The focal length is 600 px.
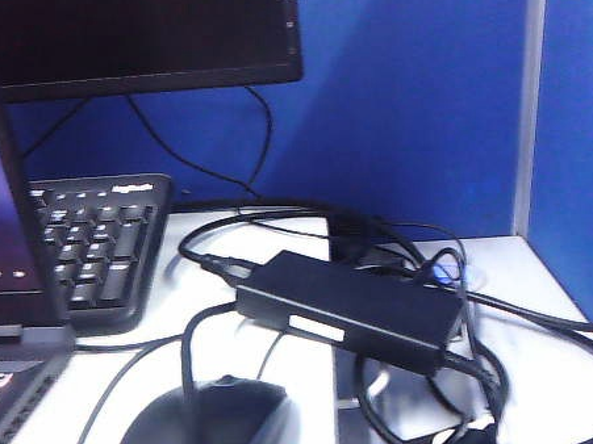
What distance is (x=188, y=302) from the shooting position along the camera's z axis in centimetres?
41.2

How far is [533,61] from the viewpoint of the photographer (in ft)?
1.74

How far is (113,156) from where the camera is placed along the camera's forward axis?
1.964 feet

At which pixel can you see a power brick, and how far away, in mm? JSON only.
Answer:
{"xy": [347, 309], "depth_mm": 346}

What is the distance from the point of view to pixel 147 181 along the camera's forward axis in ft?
1.57

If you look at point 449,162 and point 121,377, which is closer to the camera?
point 121,377

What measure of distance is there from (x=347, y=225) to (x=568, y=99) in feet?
0.71

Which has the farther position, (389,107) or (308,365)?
(389,107)

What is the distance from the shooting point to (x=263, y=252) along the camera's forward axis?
484 millimetres

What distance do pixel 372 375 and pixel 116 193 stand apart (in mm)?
245

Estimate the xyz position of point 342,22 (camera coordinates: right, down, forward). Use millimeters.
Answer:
(41, -175, 536)

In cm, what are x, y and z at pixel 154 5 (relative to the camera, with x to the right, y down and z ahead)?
(-9.3, -14.1, 40.5)

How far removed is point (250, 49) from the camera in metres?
0.41

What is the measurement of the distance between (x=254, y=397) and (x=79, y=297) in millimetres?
178

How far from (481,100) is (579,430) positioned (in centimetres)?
31.4

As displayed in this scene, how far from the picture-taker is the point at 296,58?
1.363ft

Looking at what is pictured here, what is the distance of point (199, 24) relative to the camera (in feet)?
1.34
